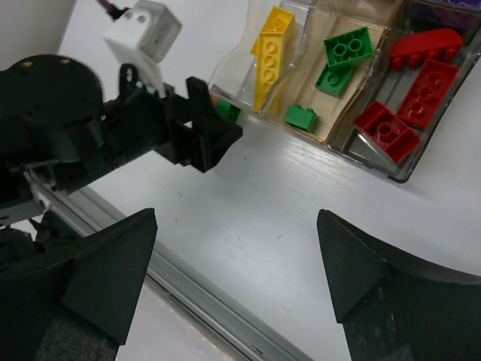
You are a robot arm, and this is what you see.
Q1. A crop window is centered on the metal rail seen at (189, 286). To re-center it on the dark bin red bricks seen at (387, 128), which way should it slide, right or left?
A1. Right

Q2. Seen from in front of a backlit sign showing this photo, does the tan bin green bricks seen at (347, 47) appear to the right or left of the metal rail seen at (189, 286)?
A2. Right

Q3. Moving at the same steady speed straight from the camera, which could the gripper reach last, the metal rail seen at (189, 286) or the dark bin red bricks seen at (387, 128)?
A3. The metal rail

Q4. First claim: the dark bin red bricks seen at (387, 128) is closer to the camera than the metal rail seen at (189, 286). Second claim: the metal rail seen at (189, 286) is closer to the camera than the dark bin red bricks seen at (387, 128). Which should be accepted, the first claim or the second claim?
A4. The first claim

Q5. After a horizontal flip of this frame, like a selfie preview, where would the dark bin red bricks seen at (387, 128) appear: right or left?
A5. Left

